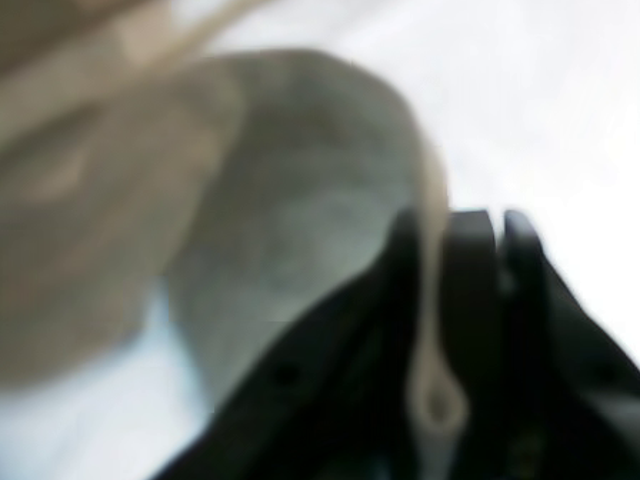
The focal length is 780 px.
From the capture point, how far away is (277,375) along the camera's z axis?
0.09m

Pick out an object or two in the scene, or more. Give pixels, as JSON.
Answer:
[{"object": "shirt", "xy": [560, 59]}]

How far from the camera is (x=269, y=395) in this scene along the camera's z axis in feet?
0.28

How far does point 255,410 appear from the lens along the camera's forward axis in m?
0.08

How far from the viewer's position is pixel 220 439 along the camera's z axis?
7.7 cm
